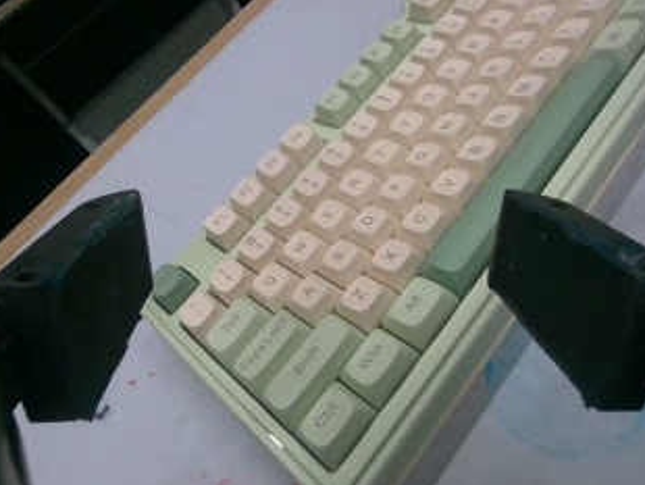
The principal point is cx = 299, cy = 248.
1. If the camera's axes are x right, y down, z forward, what are the coordinates of the Ctrl key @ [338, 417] relative to the camera, in millimeters?
(12, 53, 140)
2. Give the position of the green space bar in the camera frame (x right, y down, z forward), in millimeters.
(54, 4, 153)
